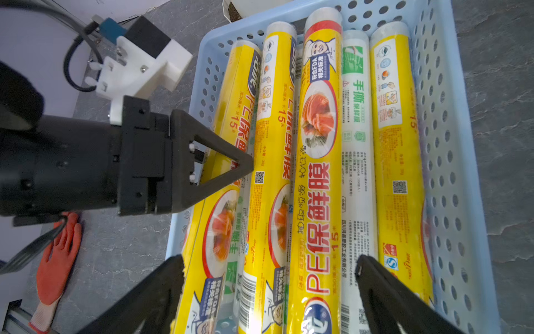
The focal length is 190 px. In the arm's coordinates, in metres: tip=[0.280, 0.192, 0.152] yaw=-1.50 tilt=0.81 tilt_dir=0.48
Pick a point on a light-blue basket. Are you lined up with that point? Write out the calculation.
Light-blue basket: pixel (464, 288)
Going straight down, the gripper lands at: (297, 251)
Offset right in the picture ~ 0.106 m
Offset up in the picture ~ -0.018 m
Picture right, in the arm's axes = (cos(yaw), sin(yaw)) = (cos(-1.50), sin(-1.50)) = (0.071, -0.997)
Picture up, in the arm's axes = (-sin(yaw), cos(yaw)) = (0.997, 0.071)
Move = offset right * picture right + offset up * picture up = 0.106 * (0.071, -0.997) + (-0.018) * (0.997, 0.071) = (-0.010, -0.107) m
Goal = tip + move = (0.280, 0.192) + (-0.010, -0.107) = (0.270, 0.085) m
Length of the move = sqrt((-0.010)**2 + (-0.107)**2) = 0.107 m
Lined up (within 0.02 m)? 0.107 >= 0.02, so no
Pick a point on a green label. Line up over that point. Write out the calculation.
Green label: pixel (353, 52)
Going straight down, the gripper lands at: (297, 251)
Offset right in the picture ~ 0.060 m
Offset up in the picture ~ 0.183 m
Picture right, in the arm's axes = (cos(yaw), sin(yaw)) = (cos(-1.50), sin(-1.50)) = (0.071, -0.997)
Picture up, in the arm's axes = (-sin(yaw), cos(yaw)) = (0.997, 0.071)
Move = offset right * picture right + offset up * picture up = 0.060 * (0.071, -0.997) + 0.183 * (0.997, 0.071) = (0.187, -0.047) m
Goal = tip + move = (0.280, 0.192) + (0.187, -0.047) = (0.467, 0.145) m
Length of the move = sqrt(0.187**2 + (-0.047)**2) = 0.193 m
Lined up to begin with (within 0.02 m)? 0.193 >= 0.02, so no
